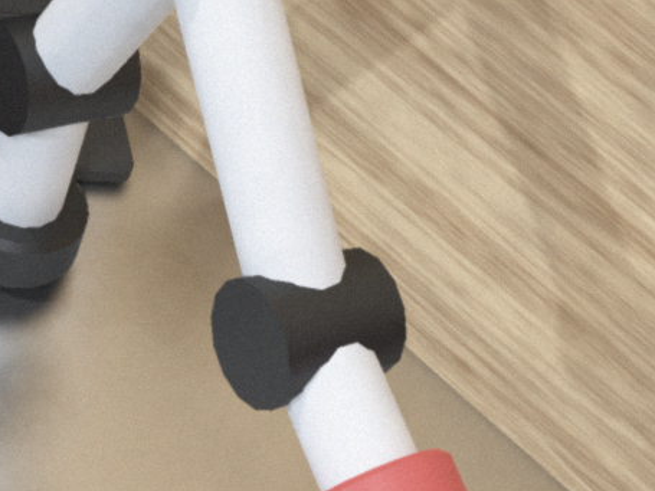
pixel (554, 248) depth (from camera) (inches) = 32.5
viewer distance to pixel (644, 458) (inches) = 33.3
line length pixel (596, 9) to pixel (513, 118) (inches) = 3.1
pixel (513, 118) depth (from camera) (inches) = 31.7
